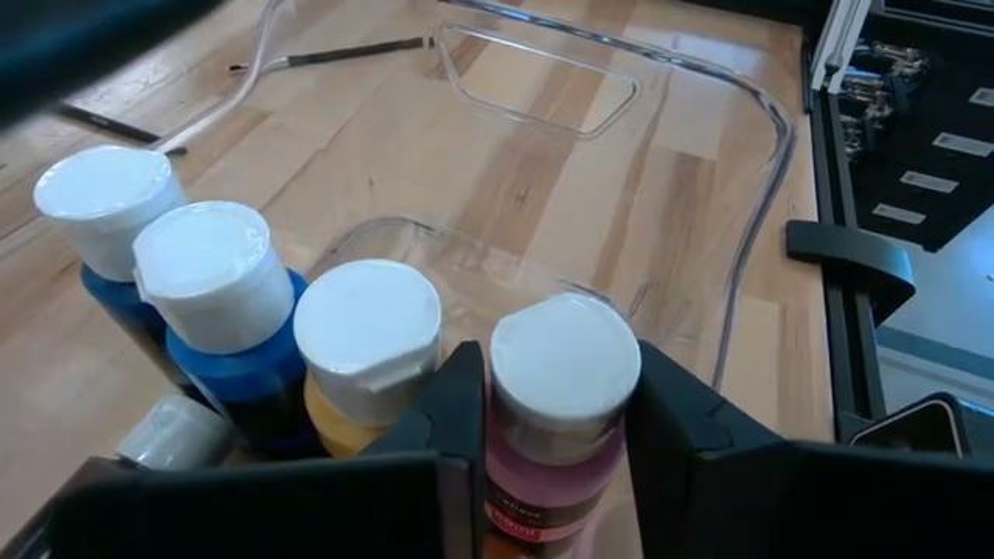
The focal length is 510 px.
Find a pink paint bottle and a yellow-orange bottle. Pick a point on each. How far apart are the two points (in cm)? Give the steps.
Pink paint bottle: at (558, 407), depth ≈ 8.2 cm
Yellow-orange bottle: at (361, 373), depth ≈ 9.5 cm
Difference across the image ≈ 3.6 cm
Depth difference = 9.5 − 8.2 = 1.3 cm
Total distance = √(difference across the image² + depth difference²) = √(3.6² + 1.3²) = 3.8 cm
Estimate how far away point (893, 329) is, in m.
1.448
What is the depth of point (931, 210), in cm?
51.5
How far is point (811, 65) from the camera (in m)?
0.388
